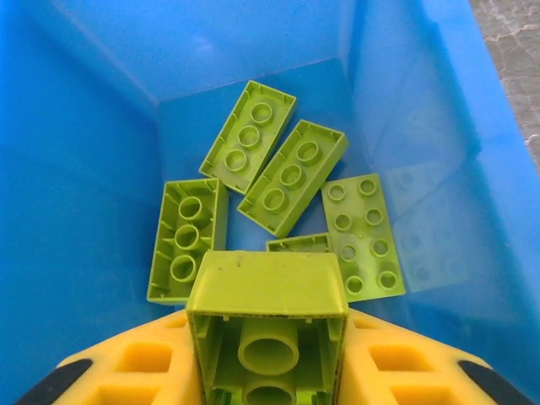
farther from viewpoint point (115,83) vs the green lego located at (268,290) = point (115,83)
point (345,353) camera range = 6.9 centimeters
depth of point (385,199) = 17.1 centimeters
